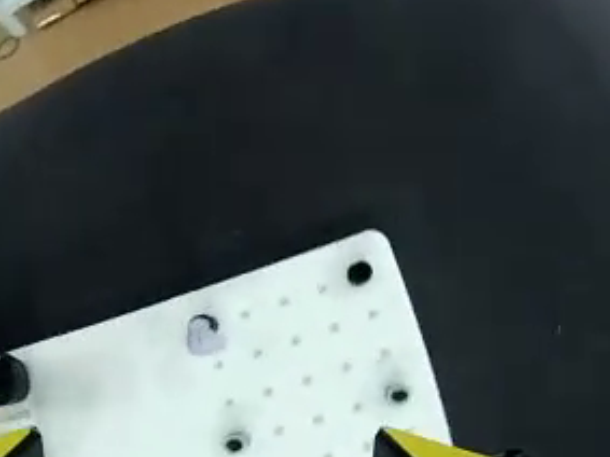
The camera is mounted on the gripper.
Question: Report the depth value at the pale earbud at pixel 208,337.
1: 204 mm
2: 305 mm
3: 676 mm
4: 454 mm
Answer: 1

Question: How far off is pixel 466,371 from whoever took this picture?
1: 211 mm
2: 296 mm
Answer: 1

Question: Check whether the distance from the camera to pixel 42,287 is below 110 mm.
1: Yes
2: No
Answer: 2

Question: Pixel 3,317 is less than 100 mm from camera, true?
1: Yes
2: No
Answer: 2

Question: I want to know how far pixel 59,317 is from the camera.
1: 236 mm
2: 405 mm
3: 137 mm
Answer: 1

